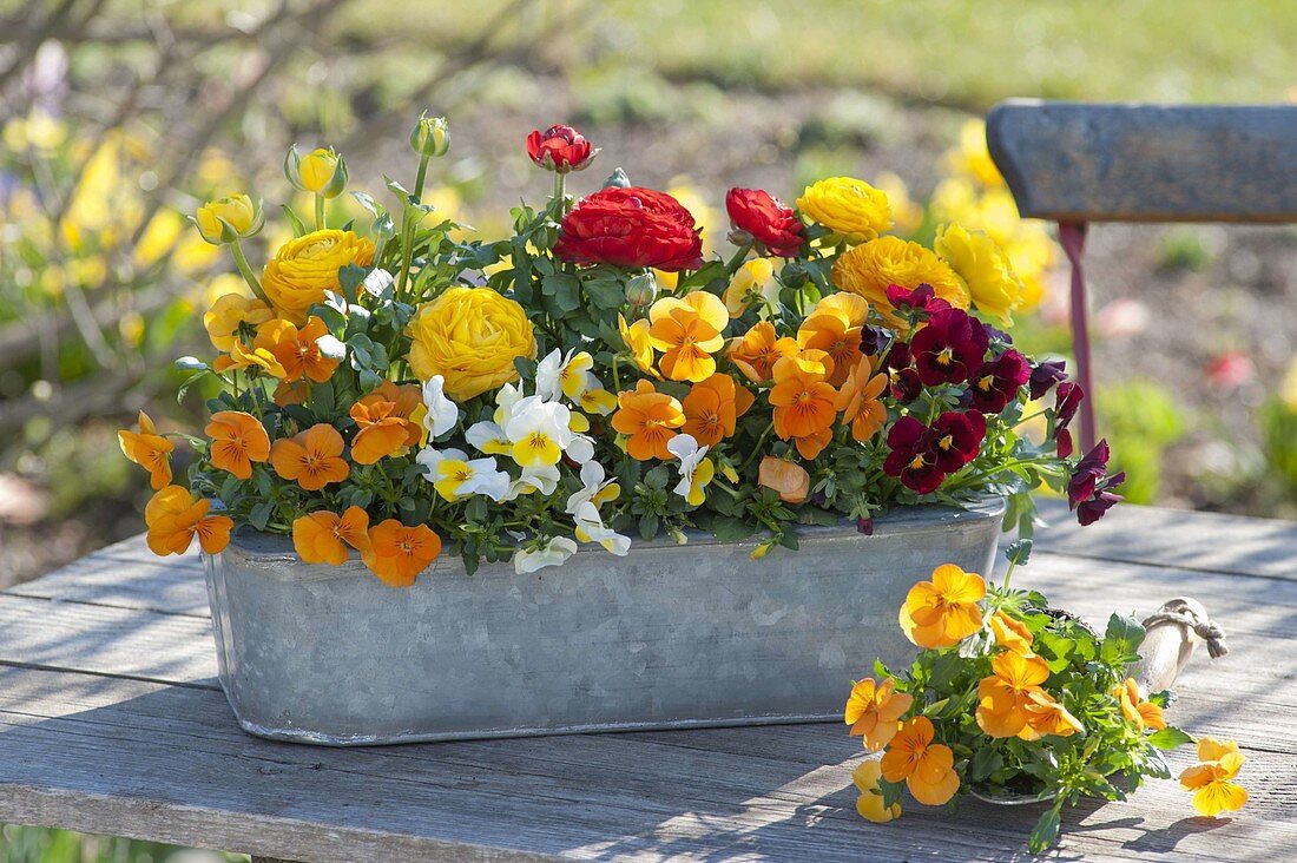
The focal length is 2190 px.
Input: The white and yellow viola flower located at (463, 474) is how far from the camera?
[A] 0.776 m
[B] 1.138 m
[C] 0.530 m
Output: B
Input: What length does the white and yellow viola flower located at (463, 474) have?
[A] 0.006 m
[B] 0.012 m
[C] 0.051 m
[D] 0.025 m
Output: C
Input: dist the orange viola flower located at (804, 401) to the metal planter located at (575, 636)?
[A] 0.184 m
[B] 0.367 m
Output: A
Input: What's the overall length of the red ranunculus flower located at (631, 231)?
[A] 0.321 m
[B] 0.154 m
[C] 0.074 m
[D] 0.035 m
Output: C
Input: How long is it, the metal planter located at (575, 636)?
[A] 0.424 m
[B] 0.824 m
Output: A
